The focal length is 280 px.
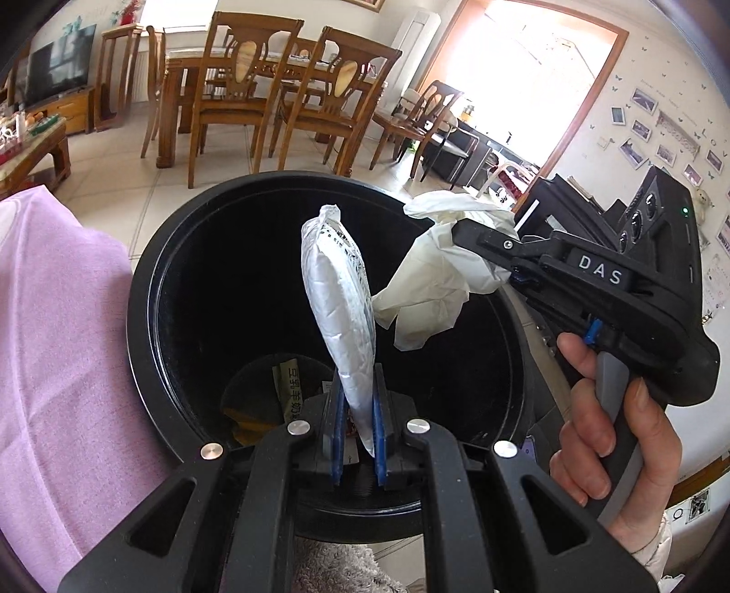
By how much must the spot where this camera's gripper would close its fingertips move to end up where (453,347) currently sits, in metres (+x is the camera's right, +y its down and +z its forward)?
(0.095, 0.007, 0.138)

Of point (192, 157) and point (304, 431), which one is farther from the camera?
point (192, 157)

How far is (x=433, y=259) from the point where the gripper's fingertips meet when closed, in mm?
89

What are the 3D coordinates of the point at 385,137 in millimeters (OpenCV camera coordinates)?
(233, -1457, 2118)

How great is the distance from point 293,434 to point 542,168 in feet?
7.97

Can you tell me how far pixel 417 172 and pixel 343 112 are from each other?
4.464ft

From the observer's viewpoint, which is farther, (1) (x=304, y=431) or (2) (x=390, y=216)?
(2) (x=390, y=216)

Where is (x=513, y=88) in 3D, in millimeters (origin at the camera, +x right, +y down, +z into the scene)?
(2253, -3147, 2693)

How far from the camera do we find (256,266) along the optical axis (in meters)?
0.23

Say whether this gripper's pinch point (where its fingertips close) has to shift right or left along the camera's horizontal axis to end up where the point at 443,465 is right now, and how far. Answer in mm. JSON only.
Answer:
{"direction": "right", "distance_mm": 21}

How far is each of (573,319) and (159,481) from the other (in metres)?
0.23

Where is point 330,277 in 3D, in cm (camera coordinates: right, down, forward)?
(-0.9, -0.9, 8.7)

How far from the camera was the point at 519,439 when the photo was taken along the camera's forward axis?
0.14 m

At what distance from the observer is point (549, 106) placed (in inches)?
102.02

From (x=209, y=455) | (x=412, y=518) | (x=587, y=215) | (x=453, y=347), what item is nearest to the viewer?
(x=209, y=455)

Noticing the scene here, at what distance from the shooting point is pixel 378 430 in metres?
0.08

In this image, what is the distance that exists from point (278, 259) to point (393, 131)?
238.1cm

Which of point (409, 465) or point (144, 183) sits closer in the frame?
point (409, 465)

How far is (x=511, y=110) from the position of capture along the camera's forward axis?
2.96 meters

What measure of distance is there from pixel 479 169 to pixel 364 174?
5.116 ft

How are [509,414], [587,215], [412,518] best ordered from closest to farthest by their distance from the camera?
[412,518] → [509,414] → [587,215]

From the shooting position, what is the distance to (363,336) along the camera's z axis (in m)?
0.10

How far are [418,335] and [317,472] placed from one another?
0.15m

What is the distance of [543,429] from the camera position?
0.44 metres

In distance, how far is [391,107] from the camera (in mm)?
2691

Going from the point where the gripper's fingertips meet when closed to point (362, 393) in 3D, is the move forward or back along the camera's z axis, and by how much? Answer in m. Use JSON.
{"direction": "back", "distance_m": 0.034}

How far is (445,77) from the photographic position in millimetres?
2536
